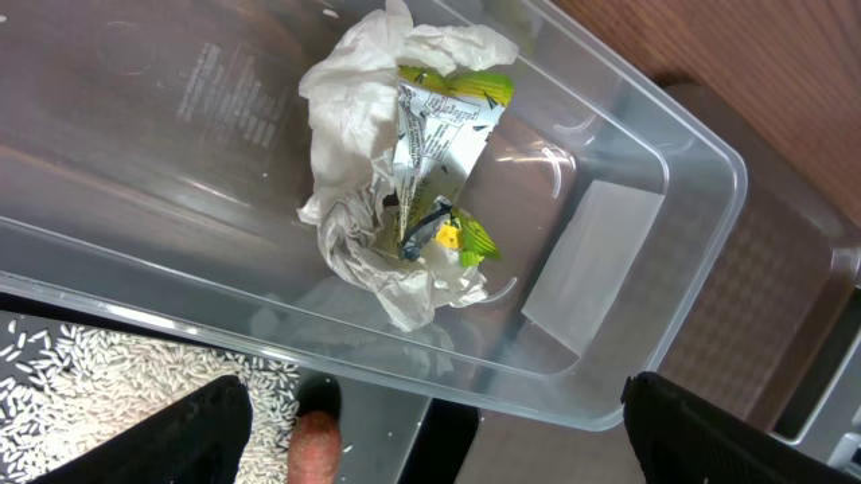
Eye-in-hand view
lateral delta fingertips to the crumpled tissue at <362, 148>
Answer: Left by 2.9 cm.
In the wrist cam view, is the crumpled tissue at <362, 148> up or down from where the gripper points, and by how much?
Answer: Up by 2.7 cm.
